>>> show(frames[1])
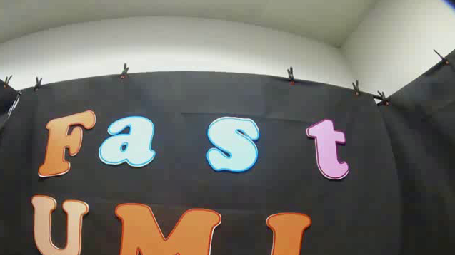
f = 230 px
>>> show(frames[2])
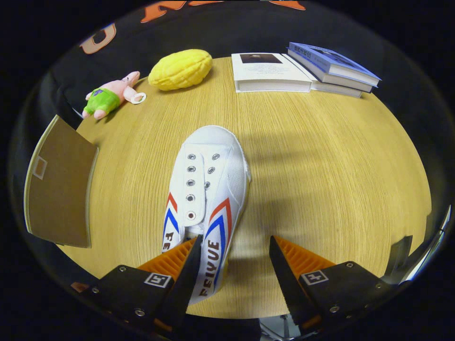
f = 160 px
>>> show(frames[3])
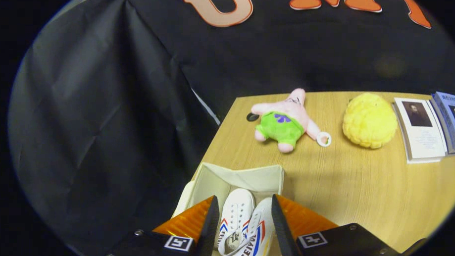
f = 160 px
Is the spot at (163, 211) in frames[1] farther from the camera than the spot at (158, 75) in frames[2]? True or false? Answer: True.
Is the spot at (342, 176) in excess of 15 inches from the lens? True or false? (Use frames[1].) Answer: True.
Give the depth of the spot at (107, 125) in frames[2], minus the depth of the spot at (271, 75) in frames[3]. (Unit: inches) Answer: -17.6 inches.
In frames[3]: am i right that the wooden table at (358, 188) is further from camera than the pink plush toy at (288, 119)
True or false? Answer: False.
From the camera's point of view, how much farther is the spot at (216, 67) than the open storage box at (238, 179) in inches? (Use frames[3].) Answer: 21.1 inches.
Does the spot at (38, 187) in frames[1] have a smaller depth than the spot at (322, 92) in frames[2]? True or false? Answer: False.
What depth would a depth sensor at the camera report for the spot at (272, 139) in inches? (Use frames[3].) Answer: 23.2 inches.
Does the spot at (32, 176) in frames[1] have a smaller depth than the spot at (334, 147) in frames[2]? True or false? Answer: False.
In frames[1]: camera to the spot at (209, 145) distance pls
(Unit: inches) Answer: 35.5 inches.
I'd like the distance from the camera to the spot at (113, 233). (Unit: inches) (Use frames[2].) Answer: 8.3 inches.
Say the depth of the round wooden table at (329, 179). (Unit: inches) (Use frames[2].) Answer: 7.7 inches.
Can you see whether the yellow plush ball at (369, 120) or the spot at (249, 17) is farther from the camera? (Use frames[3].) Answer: The spot at (249, 17).
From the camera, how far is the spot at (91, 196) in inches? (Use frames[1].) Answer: 29.6 inches.
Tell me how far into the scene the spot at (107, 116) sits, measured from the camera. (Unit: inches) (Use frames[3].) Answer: 26.8 inches.
